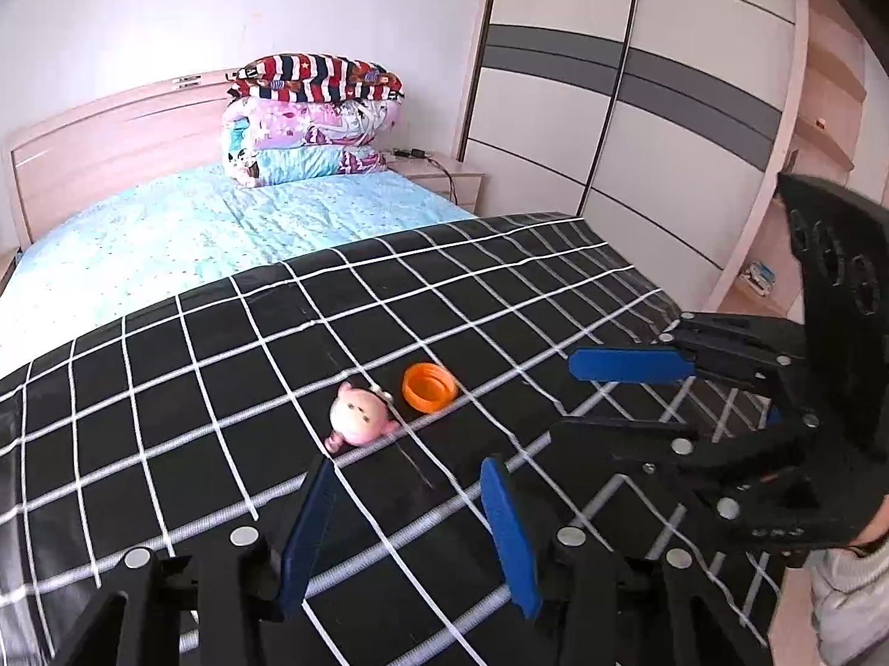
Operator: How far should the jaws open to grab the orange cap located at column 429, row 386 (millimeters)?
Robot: roughly 33 mm
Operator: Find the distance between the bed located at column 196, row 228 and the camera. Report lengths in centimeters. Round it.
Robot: roughly 89 cm
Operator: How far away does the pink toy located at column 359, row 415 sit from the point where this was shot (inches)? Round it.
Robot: roughly 7 in
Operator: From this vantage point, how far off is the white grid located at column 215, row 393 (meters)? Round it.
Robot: roughly 0.21 m
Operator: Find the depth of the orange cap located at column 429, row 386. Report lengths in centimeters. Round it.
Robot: roughly 22 cm
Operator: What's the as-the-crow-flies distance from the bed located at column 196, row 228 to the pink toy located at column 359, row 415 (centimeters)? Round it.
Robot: roughly 101 cm
